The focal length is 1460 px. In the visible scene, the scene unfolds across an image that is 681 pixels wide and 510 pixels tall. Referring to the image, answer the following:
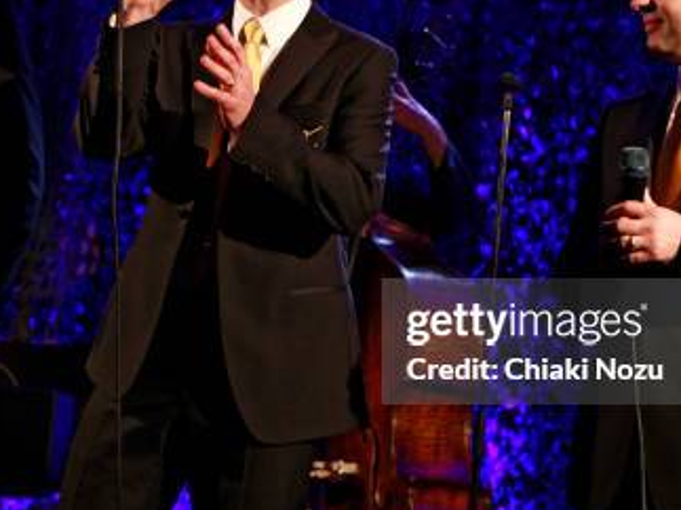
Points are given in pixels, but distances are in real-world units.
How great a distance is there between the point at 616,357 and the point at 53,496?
277 cm

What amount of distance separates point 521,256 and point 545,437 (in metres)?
0.60

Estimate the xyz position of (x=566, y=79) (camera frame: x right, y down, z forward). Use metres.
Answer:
(0.75, -0.59, 4.87)

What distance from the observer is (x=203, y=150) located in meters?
2.93

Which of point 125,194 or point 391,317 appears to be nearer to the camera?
point 391,317

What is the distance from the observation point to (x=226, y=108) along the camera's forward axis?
8.82 ft

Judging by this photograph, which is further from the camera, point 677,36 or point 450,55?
point 450,55

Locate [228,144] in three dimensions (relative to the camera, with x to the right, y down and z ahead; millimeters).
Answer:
(-223, -221, 2890)

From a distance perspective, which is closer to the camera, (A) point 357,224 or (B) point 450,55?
(A) point 357,224

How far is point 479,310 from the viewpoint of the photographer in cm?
401

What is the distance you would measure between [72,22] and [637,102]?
281cm

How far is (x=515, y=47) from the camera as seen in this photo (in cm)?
490

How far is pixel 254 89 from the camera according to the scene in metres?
2.79

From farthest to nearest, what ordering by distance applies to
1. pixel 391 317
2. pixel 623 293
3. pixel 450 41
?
1. pixel 450 41
2. pixel 391 317
3. pixel 623 293

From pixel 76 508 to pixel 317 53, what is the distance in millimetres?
1027

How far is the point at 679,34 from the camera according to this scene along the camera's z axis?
2.83 meters

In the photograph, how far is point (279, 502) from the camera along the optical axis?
278 cm

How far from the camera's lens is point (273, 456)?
9.12 ft

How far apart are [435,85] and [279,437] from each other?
240 cm

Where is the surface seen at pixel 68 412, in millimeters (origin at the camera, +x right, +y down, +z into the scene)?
(-898, 519, 4789)

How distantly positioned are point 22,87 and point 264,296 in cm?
85

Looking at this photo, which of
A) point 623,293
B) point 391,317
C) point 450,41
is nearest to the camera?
point 623,293

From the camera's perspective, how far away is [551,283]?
294cm
